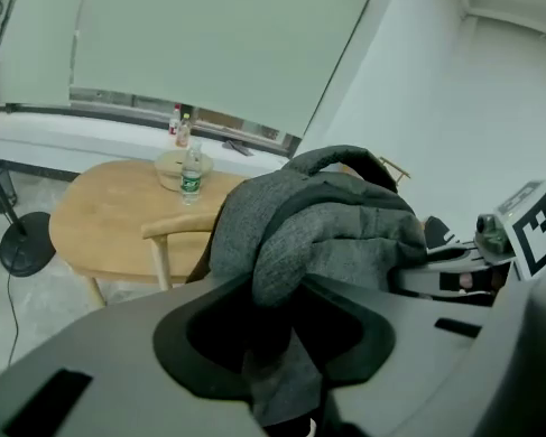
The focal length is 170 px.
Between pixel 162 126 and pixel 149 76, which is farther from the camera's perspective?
pixel 162 126

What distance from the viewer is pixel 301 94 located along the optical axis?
3.536ft

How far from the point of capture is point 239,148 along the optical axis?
4.198 ft

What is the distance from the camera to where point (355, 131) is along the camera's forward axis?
3.759 feet

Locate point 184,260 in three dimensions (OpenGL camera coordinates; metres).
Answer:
(-0.280, -0.140, -0.508)

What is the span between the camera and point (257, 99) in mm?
1039

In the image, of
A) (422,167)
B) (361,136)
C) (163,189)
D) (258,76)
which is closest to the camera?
(163,189)

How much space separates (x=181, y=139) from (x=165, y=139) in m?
0.14

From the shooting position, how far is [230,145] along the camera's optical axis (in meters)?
1.24

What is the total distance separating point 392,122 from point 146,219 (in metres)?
1.83

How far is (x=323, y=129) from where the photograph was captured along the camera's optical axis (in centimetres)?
115.9

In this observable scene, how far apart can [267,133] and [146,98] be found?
1.10 m

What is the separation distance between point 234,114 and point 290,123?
45.4 cm

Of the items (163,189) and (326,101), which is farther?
(326,101)

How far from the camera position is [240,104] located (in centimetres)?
104.0

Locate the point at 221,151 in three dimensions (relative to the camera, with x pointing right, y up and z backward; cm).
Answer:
(-38.4, 48.7, -115.5)

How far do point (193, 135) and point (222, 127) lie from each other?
0.980 ft

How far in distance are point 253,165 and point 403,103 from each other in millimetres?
1407

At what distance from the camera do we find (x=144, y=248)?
47.7cm

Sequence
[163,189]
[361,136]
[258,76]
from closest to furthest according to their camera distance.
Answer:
1. [163,189]
2. [258,76]
3. [361,136]

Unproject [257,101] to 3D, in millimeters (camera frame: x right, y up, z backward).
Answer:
(-117, 850, -1051)

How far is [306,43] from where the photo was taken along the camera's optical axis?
82.8cm
